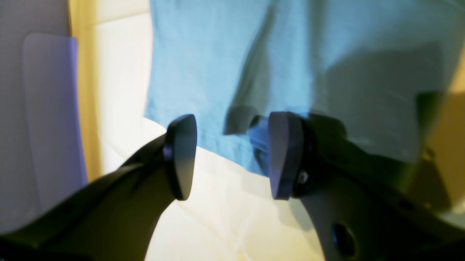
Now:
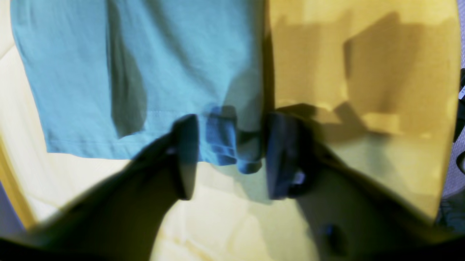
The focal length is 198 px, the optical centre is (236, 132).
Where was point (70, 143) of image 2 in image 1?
[166, 116]
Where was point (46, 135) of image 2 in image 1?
[147, 101]
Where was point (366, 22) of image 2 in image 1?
out of view
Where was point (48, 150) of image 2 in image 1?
[143, 115]
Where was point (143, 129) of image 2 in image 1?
[244, 133]
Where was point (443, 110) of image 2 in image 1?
out of view
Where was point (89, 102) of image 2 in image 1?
[201, 89]
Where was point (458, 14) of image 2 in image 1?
out of view
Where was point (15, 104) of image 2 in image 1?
[131, 67]
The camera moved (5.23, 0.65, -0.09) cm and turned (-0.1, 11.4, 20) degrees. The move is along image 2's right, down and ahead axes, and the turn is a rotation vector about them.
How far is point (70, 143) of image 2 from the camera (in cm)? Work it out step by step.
Match in image 1: (166, 116)
Lens distortion: small
With the camera's turn undone = (166, 116) rotated by (0.1, -11.4, -20) degrees = (117, 149)
Parallax in x = 117 − 70 = 47 px
Pixels from centre = 117 − 236 = -119 px
Depth = (focal length × move right − pixels from centre × move ahead) ÷ parallax = (198 × 5.23 − (-119) × (-0.09)) ÷ 47 = (1035.54 − 10.71) ÷ 47 = 1024.83 ÷ 47 = 21.8 cm
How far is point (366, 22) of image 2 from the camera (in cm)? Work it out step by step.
Match in image 1: out of view, so can't triangulate
Depth ≈ 8.9 cm
